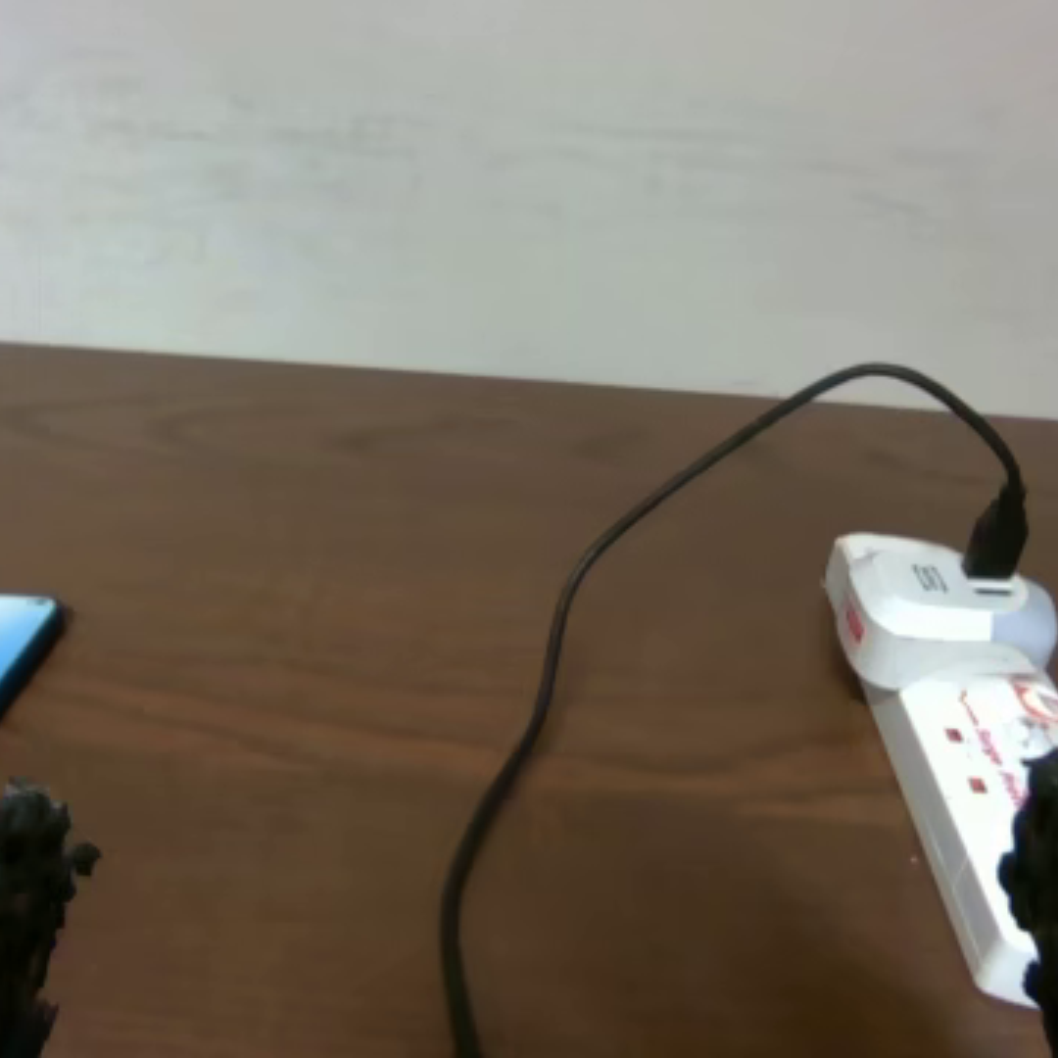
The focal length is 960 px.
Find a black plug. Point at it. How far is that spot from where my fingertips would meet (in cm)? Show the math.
Where the fingertips would meet: at (509, 875), depth ≈ 9.5 cm
Black plug: at (1000, 533), depth ≈ 32.6 cm
Forward = object depth - fingertip depth = 32.6 - 9.5 = 23.1 cm
Right of the fingertips ≈ 16.8 cm
Down from the fingertips ≈ -3.2 cm
Total distance = sqrt(forward^2 + right^2 + down^2) = sqrt(23.1^2 + 16.8^2 + (-3.2)^2) = 28.7 cm
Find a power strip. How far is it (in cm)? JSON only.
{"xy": [947, 636], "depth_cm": 32.1}
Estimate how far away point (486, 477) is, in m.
0.50
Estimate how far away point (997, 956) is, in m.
0.26
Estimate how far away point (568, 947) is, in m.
0.27
